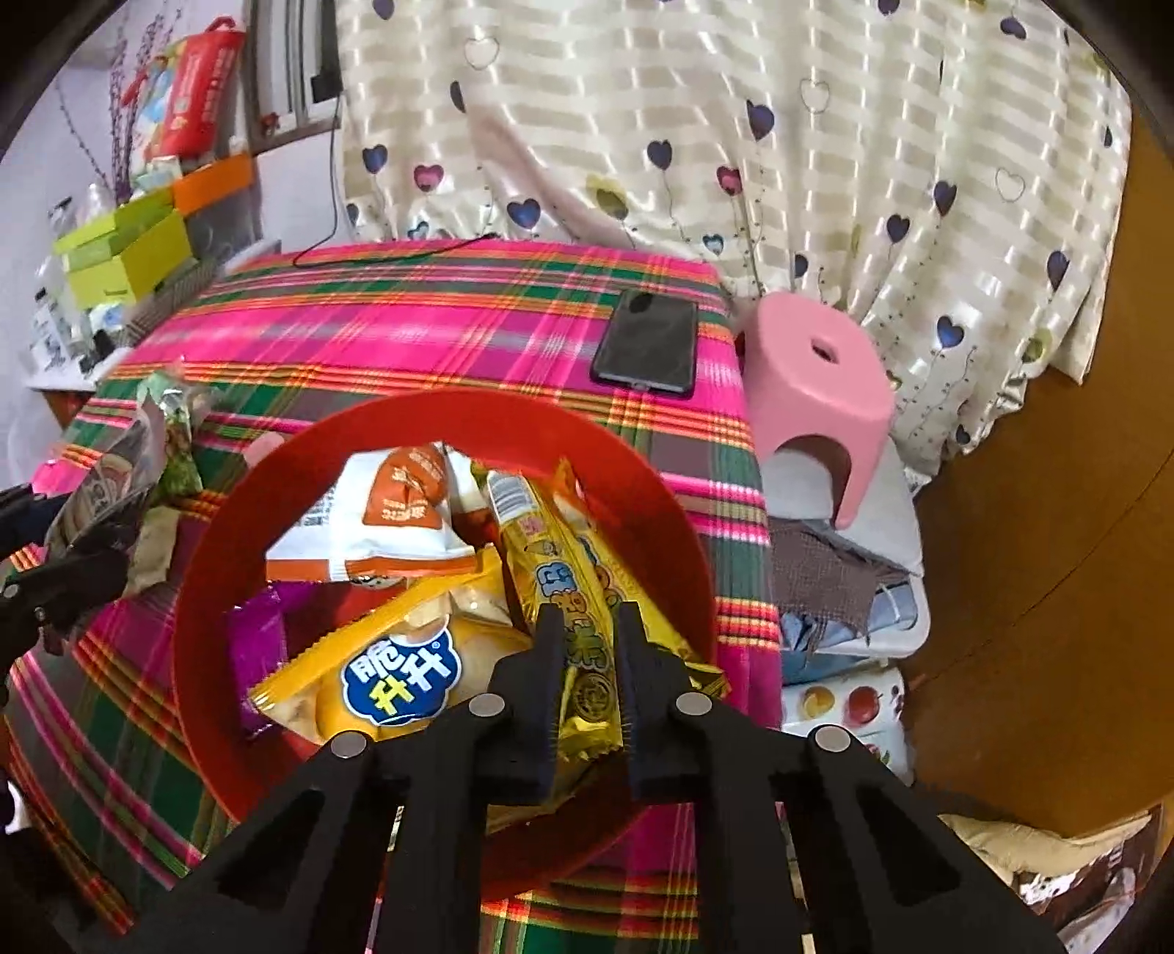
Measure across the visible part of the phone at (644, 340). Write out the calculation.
Real size ~ 7.5 cm
Endpoints: (604, 333), (696, 349)
Size in the image = sqrt((696 - 604)**2 + (349 - 333)**2) = 93 px
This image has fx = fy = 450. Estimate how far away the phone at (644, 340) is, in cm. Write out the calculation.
Depth = focal length * real size / size in the image = 450 * 7.5 / 93 = 36.3 cm
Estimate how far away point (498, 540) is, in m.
0.17
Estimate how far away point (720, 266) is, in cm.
58.3
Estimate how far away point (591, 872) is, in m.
0.13
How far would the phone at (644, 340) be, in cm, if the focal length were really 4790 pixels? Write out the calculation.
Depth = focal length * real size / size in the image = 4790 * 7.5 / 93 = 386.3 cm
